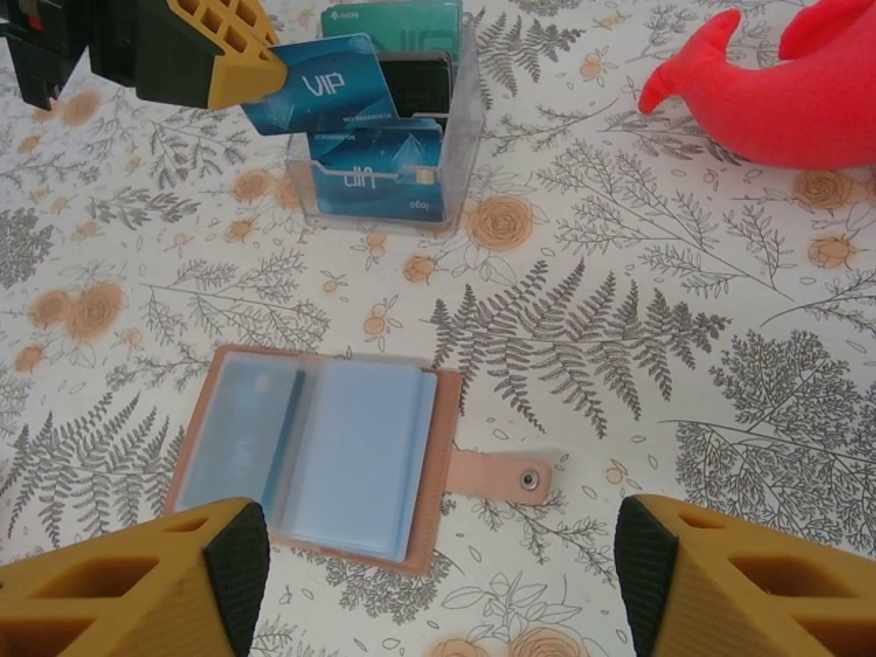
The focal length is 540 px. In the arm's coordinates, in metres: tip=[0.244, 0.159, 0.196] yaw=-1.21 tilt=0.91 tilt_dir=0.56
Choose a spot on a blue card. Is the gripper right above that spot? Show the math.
Blue card: at (322, 85)
Where the gripper would land: (538, 553)
Gap right in the picture: about -0.083 m
Gap up in the picture: about 0.220 m
Picture right, in the arm's axes = (cos(yaw), sin(yaw)) = (cos(-1.21), sin(-1.21)) = (0.353, -0.936)
Picture up, in the arm's axes = (-sin(yaw), cos(yaw)) = (0.936, 0.353)
Move = gap right * picture right + gap up * picture up = -0.083 * (0.353, -0.936) + 0.220 * (0.936, 0.353) = (0.177, 0.155) m
Goal = tip + move = (0.244, 0.159) + (0.177, 0.155) = (0.421, 0.314) m
Distance to move = sqrt(0.177^2 + 0.155^2) = 0.235 m
Lined up (within 0.02 m)? 0.235 >= 0.02, so no
